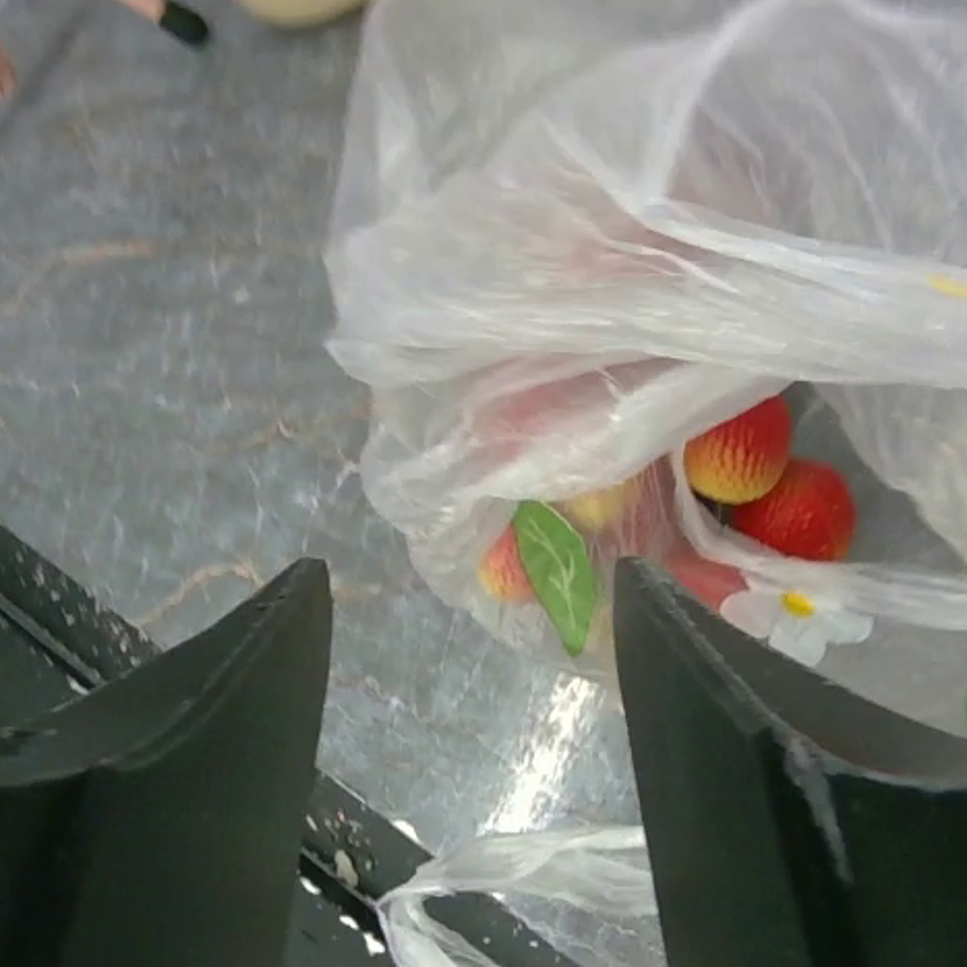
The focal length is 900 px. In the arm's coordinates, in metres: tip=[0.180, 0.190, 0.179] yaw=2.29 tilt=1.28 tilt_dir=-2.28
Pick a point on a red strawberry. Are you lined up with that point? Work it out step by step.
Red strawberry: at (798, 520)
Going straight down, the gripper lands at: (689, 693)
Gap right in the picture: about 0.045 m
Gap up in the picture: about 0.043 m
Picture right, in the arm's axes = (cos(yaw), sin(yaw)) = (cos(2.29), sin(2.29)) = (-0.659, 0.752)
Picture up, in the arm's axes = (-sin(yaw), cos(yaw)) = (-0.752, -0.659)
Move = gap right * picture right + gap up * picture up = 0.045 * (-0.659, 0.752) + 0.043 * (-0.752, -0.659) = (-0.062, 0.006) m
Goal = tip + move = (0.180, 0.190) + (-0.062, 0.006) = (0.118, 0.196) m
Distance to move = sqrt((-0.062)^2 + 0.006^2) = 0.062 m
Lined up (within 0.02 m)? 0.062 >= 0.02, so no
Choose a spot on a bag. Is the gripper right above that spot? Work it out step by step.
Bag: at (951, 206)
Going straight down, the gripper lands at: (689, 693)
Gap right in the picture: about 0.084 m
Gap up in the picture: about 0.064 m
Picture right, in the arm's axes = (cos(yaw), sin(yaw)) = (cos(2.29), sin(2.29)) = (-0.659, 0.752)
Picture up, in the arm's axes = (-sin(yaw), cos(yaw)) = (-0.752, -0.659)
Move = gap right * picture right + gap up * picture up = 0.084 * (-0.659, 0.752) + 0.064 * (-0.752, -0.659) = (-0.103, 0.021) m
Goal = tip + move = (0.180, 0.190) + (-0.103, 0.021) = (0.077, 0.211) m
Distance to move = sqrt((-0.103)^2 + 0.021^2) = 0.105 m
Lined up (within 0.02 m)? 0.105 >= 0.02, so no
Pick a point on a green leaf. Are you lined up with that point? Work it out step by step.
Green leaf: at (553, 551)
Going straight down, the gripper lands at: (689, 693)
Gap right in the picture: about -0.024 m
Gap up in the picture: about 0.035 m
Picture right, in the arm's axes = (cos(yaw), sin(yaw)) = (cos(2.29), sin(2.29)) = (-0.659, 0.752)
Picture up, in the arm's axes = (-sin(yaw), cos(yaw)) = (-0.752, -0.659)
Move = gap right * picture right + gap up * picture up = -0.024 * (-0.659, 0.752) + 0.035 * (-0.752, -0.659) = (-0.011, -0.041) m
Goal = tip + move = (0.180, 0.190) + (-0.011, -0.041) = (0.169, 0.149) m
Distance to move = sqrt((-0.011)^2 + (-0.041)^2) = 0.042 m
Lined up (within 0.02 m)? 0.042 >= 0.02, so no
